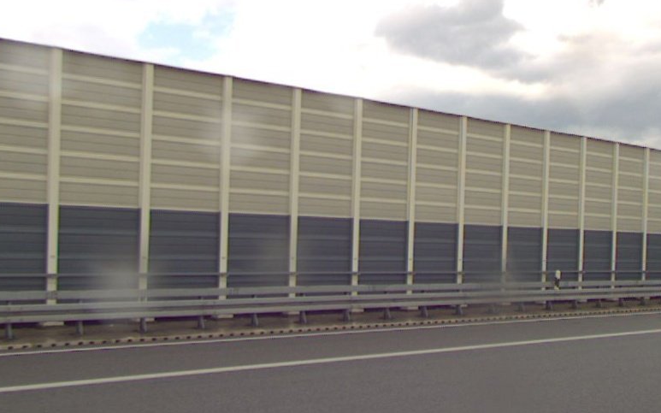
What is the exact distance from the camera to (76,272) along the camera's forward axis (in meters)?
16.9

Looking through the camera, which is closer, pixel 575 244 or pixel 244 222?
pixel 244 222

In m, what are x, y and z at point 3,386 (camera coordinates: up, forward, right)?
(-2.02, 9.79, -3.82)

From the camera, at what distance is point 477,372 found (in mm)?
11241

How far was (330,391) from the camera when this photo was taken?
9480 mm

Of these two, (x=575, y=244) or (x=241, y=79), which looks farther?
(x=575, y=244)

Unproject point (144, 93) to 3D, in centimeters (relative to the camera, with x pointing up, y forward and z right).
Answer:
(228, 1809, -396)

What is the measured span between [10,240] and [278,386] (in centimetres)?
862

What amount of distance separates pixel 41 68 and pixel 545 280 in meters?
15.3

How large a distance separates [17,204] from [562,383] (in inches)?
434

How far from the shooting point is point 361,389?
31.4ft

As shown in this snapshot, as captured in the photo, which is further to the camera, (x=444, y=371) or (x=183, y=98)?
(x=183, y=98)

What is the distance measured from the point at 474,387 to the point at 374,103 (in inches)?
526

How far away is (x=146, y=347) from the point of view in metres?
14.4

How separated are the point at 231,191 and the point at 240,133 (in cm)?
132

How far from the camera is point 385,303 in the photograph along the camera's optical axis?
2048 centimetres

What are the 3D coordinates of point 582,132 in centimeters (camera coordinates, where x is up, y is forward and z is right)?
(234, 2817, 829)

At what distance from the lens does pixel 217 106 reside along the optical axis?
759 inches

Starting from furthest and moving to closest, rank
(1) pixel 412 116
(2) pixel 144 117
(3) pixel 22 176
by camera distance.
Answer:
(1) pixel 412 116 > (2) pixel 144 117 > (3) pixel 22 176

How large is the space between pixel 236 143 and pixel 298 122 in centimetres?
182

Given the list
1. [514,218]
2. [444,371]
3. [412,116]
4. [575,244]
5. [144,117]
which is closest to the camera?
[444,371]

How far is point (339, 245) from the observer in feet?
70.6

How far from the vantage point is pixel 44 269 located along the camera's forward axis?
16672mm
